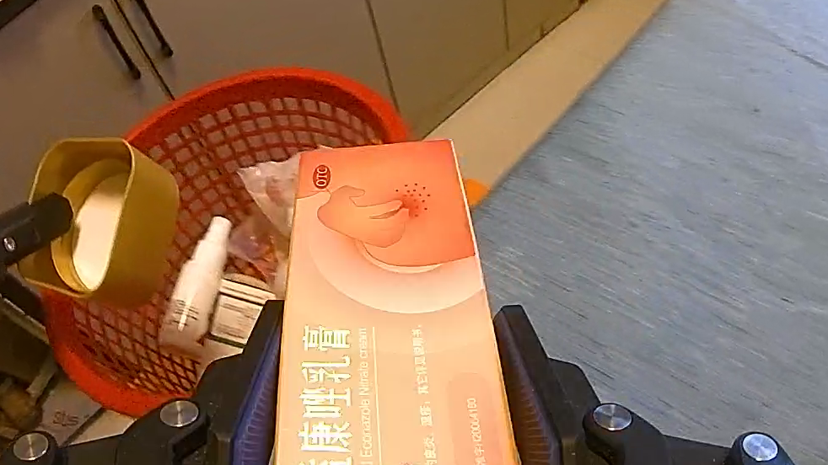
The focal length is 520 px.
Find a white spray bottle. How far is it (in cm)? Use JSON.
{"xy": [198, 282], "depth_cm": 30.4}
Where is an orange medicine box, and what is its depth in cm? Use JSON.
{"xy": [392, 299], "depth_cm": 11.1}
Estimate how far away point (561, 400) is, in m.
0.08
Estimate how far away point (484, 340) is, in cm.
10.2
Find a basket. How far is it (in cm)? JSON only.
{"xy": [266, 114], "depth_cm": 30.9}
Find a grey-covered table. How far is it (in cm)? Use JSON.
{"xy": [780, 189], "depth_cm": 18.1}
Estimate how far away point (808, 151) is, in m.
0.19
